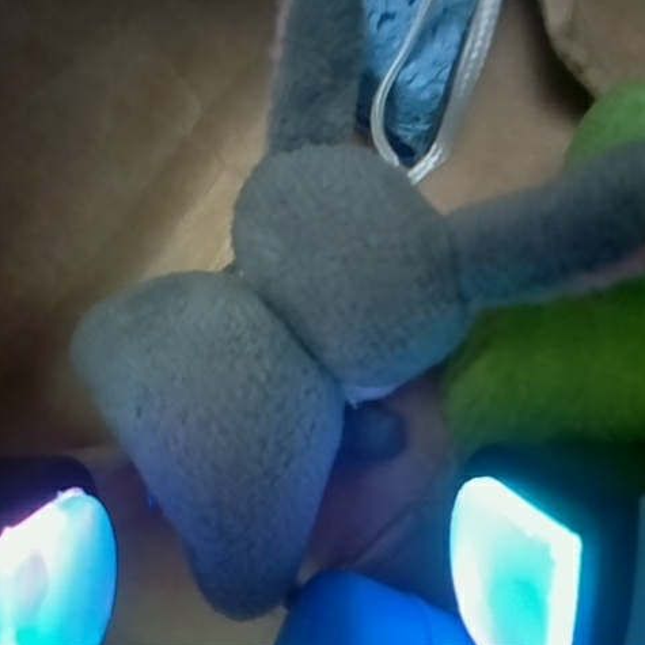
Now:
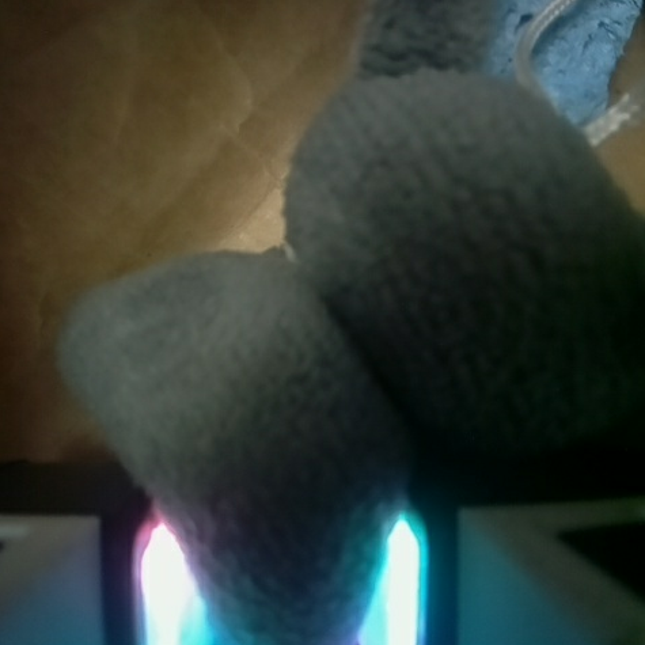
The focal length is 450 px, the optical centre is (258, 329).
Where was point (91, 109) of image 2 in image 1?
[83, 123]
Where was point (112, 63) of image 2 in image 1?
[95, 89]
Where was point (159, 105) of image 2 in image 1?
[132, 117]
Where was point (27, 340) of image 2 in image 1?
[47, 295]
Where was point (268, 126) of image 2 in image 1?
[213, 126]
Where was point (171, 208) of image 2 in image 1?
[147, 191]
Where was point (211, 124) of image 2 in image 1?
[171, 128]
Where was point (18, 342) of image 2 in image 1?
[40, 297]
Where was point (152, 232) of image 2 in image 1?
[134, 210]
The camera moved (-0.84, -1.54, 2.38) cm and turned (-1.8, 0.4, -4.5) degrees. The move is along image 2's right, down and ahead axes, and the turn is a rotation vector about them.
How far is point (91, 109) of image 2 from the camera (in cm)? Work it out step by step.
Match in image 1: (83, 123)
Lens distortion: too large to triangulate
Depth by eye ≈ 6.2 cm
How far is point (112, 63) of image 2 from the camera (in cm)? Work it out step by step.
Match in image 1: (95, 89)
Lens distortion: too large to triangulate
Depth by eye ≈ 6.0 cm
